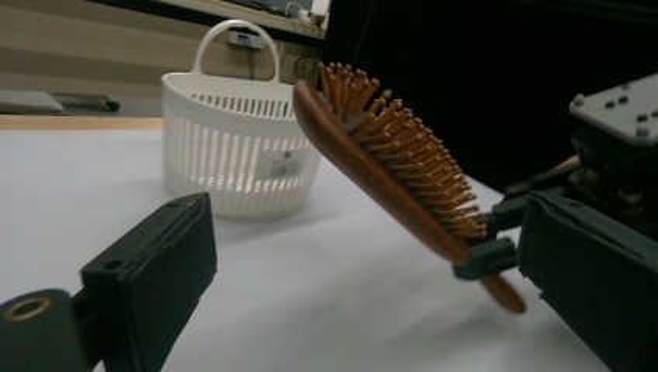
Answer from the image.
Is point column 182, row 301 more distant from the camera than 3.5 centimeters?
Yes.
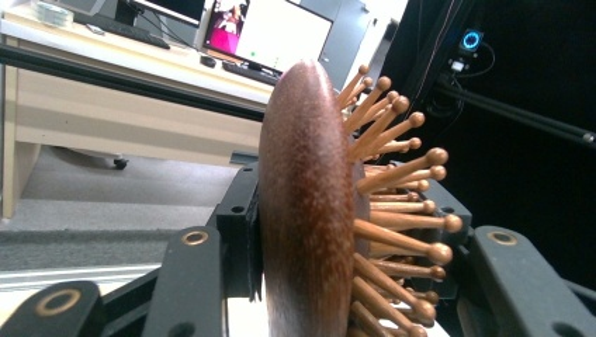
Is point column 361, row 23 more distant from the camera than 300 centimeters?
Yes.
